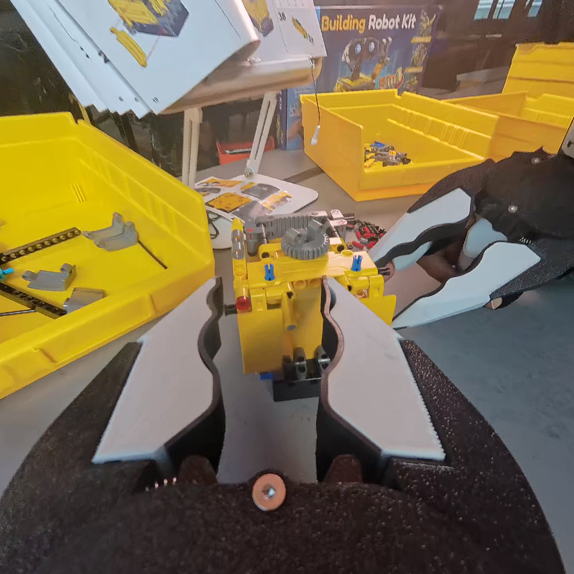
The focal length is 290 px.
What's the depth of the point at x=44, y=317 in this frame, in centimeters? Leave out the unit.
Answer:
24.4
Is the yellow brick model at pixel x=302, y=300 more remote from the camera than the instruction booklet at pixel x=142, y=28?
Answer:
no
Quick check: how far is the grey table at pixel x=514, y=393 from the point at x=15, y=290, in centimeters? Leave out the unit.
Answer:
42.2
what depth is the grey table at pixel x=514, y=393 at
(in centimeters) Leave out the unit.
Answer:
21.2
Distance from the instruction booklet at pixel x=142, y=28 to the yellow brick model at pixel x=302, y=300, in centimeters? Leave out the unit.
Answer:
22.6
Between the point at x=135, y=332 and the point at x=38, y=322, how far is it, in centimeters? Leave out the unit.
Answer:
8.1
